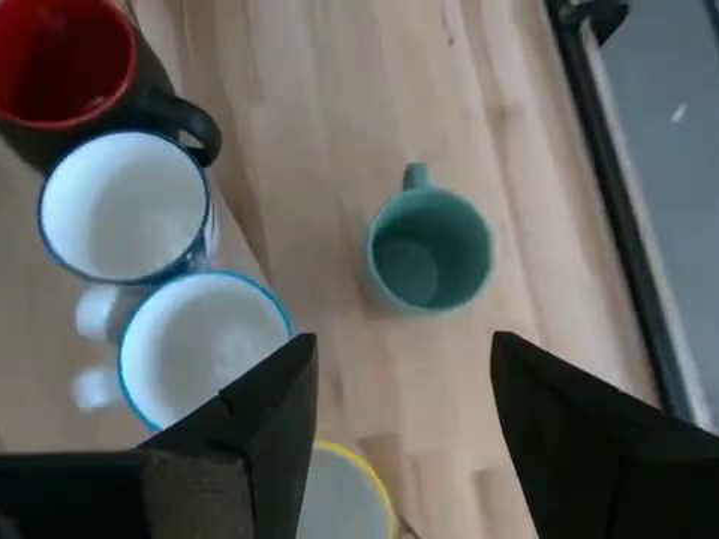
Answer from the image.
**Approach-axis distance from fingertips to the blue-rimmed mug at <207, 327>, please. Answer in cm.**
12.4 centimeters

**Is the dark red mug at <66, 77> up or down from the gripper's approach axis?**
up

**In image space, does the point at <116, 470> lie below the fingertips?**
yes

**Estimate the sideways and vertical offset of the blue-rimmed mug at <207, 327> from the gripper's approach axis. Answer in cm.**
left: 9.0 centimeters, then down: 5.7 centimeters

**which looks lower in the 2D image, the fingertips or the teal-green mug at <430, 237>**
the fingertips

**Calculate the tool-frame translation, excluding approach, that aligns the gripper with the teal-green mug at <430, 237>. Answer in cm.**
right: 4.4 centimeters, then down: 5.9 centimeters

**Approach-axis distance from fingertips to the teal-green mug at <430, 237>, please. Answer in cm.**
29.0 centimeters

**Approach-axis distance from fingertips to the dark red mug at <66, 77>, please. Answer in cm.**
21.9 centimeters

